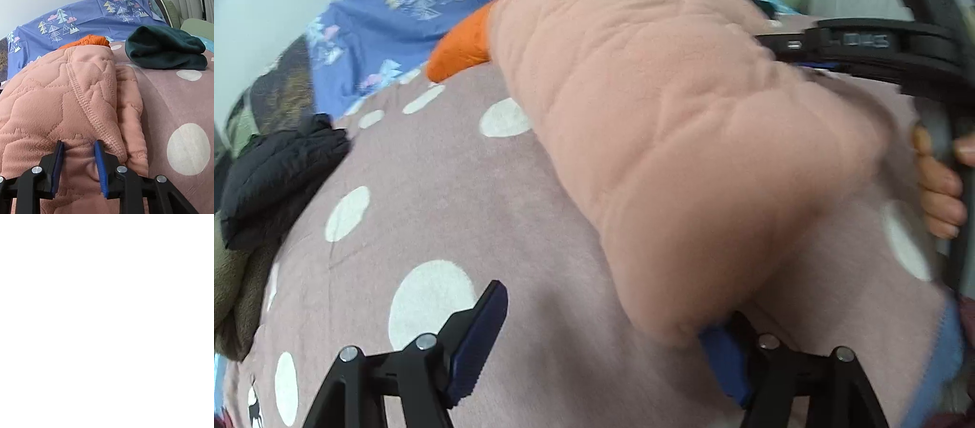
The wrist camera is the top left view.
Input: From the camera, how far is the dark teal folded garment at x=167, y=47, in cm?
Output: 30.3 centimeters.
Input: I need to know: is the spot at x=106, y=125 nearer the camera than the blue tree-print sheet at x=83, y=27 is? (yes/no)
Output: Yes.
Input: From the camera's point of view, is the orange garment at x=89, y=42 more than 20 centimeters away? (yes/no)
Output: Yes.
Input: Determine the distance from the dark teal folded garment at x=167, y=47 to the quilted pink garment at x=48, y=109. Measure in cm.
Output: 33.1 centimeters.
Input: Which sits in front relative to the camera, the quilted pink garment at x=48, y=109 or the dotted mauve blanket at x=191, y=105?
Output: The quilted pink garment.
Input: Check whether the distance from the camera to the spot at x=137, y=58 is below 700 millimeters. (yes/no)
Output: Yes.
